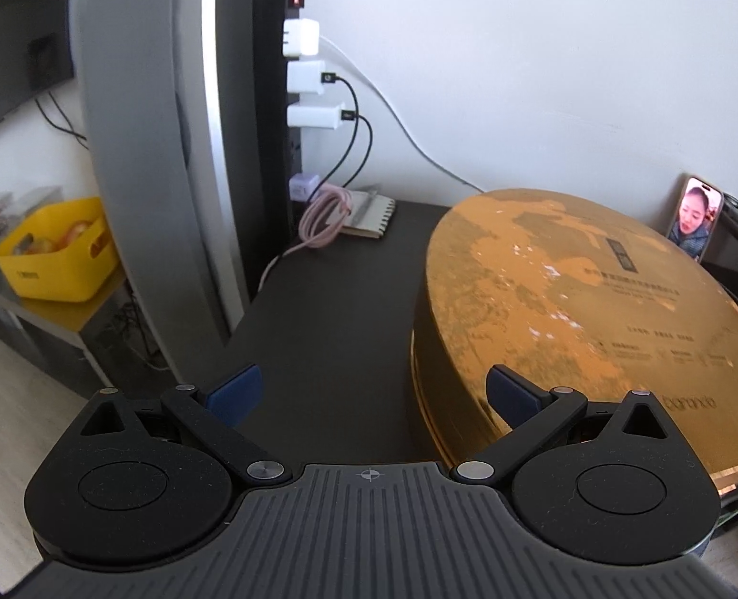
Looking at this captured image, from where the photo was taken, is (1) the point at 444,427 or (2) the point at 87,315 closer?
(1) the point at 444,427

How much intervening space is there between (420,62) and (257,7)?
23.6 centimetres

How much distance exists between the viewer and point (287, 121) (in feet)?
1.302

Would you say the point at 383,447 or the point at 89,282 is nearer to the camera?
the point at 383,447

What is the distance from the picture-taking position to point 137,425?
6.9 cm

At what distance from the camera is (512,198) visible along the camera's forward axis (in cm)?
32.4

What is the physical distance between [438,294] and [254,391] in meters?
0.138

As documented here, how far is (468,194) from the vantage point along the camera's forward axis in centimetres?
53.6

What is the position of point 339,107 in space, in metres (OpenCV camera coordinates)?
(-0.037, -0.237, 0.398)

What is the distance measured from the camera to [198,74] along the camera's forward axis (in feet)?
0.931

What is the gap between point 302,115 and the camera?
392 millimetres

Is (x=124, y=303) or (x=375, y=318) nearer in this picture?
(x=375, y=318)

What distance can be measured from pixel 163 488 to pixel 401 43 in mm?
530

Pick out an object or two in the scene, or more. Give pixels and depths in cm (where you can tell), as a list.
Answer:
- coiled pink cable (326, 217)
- small spiral notebook (369, 215): 49.0 cm

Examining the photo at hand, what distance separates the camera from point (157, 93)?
0.289 metres

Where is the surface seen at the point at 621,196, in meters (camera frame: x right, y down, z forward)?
(0.422, -0.169, 0.471)

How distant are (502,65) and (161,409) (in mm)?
531

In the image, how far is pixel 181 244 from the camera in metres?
0.413
